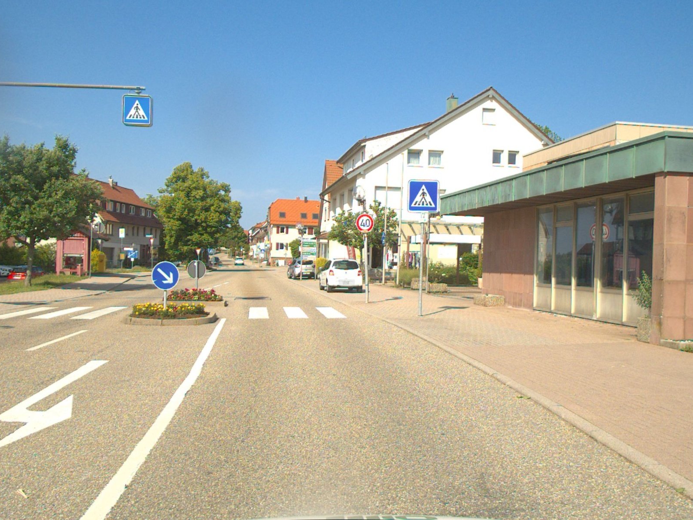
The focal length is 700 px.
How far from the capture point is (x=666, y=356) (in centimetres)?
1068

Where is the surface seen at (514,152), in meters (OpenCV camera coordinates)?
(11.78, -7.14, 48.89)

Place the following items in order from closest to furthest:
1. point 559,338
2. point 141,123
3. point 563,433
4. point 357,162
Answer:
1. point 563,433
2. point 559,338
3. point 141,123
4. point 357,162

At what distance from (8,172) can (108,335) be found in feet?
58.2

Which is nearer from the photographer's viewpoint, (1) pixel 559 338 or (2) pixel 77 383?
(2) pixel 77 383

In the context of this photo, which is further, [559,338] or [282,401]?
[559,338]

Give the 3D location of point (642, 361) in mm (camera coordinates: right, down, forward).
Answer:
(4337, 1412, 10258)

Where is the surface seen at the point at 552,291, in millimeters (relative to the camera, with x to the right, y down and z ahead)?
(5551, 816, 18828)

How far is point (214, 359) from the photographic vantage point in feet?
34.5

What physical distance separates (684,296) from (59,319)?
1381 centimetres

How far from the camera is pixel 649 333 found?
12.4 metres

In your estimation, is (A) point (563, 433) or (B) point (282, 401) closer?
(A) point (563, 433)

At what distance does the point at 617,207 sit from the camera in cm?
1680

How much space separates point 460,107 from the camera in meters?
47.5

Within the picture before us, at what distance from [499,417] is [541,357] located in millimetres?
4035

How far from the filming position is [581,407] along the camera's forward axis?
708 cm

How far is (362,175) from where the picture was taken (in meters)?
46.9

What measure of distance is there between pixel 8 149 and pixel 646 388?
87.1 feet

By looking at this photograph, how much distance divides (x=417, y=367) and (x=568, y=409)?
3069mm

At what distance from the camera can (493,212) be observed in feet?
75.8

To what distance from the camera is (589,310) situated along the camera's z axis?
55.6 ft

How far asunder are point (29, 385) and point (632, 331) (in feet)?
37.2

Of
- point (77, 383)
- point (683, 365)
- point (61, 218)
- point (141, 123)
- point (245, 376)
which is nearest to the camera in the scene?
point (77, 383)
